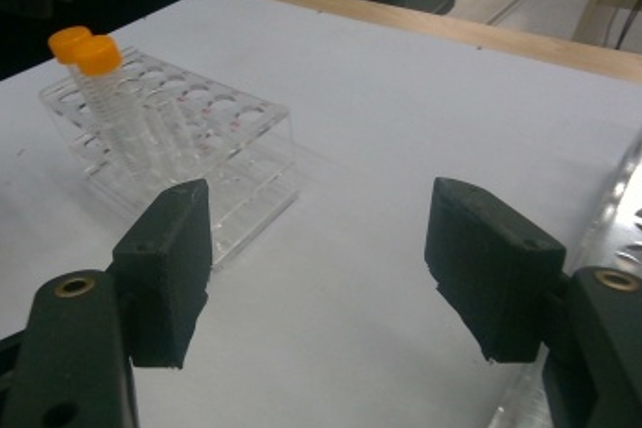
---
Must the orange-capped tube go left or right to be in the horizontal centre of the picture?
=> Right
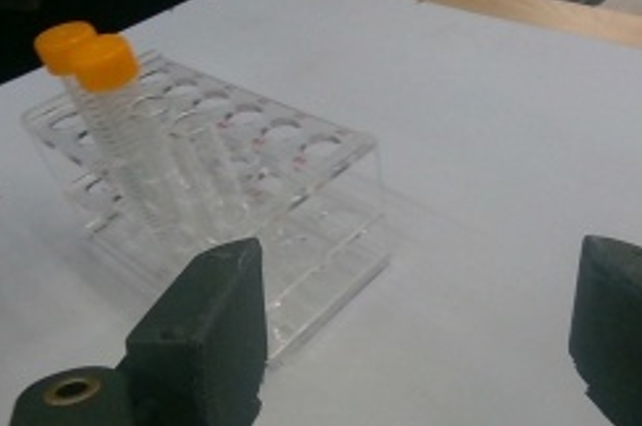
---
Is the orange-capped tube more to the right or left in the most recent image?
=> Left
